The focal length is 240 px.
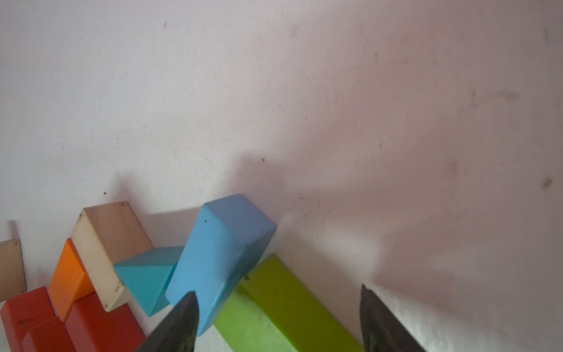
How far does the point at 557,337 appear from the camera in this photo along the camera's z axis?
0.280 ft

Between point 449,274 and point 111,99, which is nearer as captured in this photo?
point 449,274

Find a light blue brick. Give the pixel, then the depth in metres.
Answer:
(220, 250), 0.110 metres

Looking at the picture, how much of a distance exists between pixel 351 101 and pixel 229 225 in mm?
75

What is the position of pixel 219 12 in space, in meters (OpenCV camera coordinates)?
(-0.035, -0.086, 0.133)

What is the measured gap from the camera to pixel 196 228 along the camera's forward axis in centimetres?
11.7

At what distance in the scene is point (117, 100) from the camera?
0.181 m

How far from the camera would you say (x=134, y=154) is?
0.579 ft

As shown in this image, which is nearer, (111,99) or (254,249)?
(254,249)

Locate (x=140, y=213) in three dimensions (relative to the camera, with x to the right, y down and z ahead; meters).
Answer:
(-0.103, 0.026, 0.178)

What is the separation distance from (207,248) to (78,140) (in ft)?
0.605

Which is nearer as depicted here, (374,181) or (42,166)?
(374,181)

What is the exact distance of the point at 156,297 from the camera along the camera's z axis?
13.4 cm

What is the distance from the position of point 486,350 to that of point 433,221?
4.9 cm

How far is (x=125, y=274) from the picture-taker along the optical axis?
0.143 meters

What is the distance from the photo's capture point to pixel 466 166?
0.297 ft

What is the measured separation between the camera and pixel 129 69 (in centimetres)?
17.2

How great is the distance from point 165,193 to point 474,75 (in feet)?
0.570
